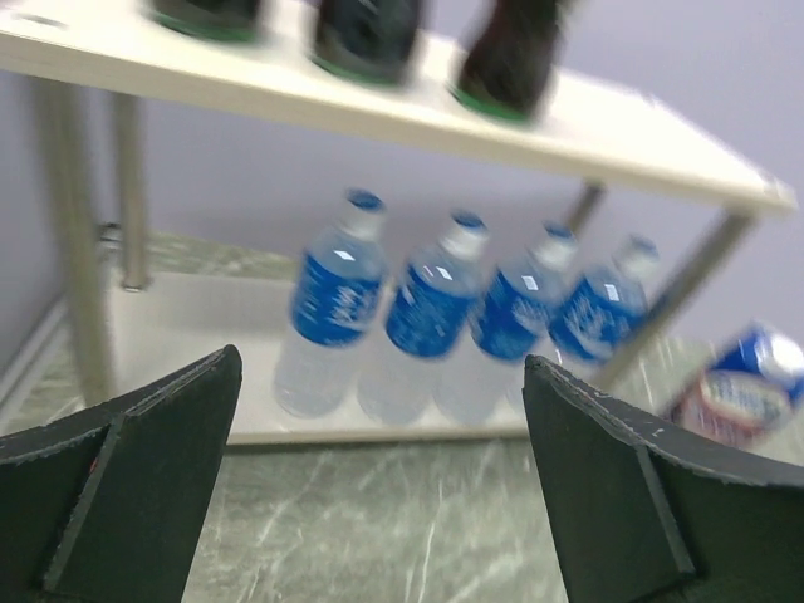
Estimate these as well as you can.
In image terms, the vertical direction the purple juice carton @ <746, 395> must move to reach the white cap @ <465, 239> is up.
In the frame, the purple juice carton @ <746, 395> relative to the white cap @ <465, 239> is on the right.
